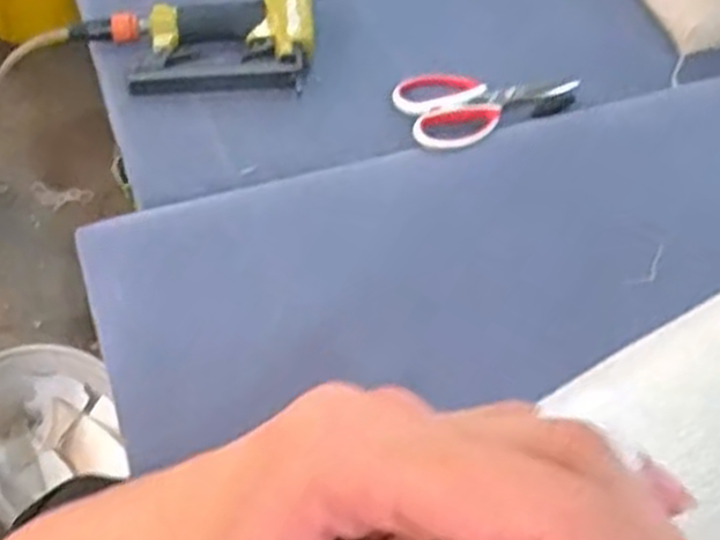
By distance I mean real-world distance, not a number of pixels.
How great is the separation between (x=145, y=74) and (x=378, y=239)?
29.4 centimetres

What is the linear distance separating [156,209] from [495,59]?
15.66 inches

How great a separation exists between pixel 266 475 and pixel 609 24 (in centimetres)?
97.2

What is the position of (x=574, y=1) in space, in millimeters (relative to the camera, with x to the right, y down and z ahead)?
(226, -289, 1066)

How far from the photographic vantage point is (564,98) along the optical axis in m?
0.985

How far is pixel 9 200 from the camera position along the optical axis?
173.5 cm

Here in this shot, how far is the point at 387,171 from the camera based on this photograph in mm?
923

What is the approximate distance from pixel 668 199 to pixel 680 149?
0.058m

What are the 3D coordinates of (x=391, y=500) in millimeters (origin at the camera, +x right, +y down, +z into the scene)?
(5, 40, 163)

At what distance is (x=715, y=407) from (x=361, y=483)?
156mm

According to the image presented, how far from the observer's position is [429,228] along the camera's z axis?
92.2cm

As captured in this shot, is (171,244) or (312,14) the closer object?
(171,244)

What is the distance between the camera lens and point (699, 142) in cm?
97.5

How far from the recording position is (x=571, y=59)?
102.7 centimetres

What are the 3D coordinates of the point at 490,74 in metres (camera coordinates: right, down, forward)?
(0.131, -0.202, 1.006)

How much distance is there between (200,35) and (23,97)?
1008mm

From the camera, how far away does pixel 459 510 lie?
16.0 cm

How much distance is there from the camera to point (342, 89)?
3.147 ft

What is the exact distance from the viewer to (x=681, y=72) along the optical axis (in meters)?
1.023

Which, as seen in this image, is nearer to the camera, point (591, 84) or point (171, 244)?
point (171, 244)
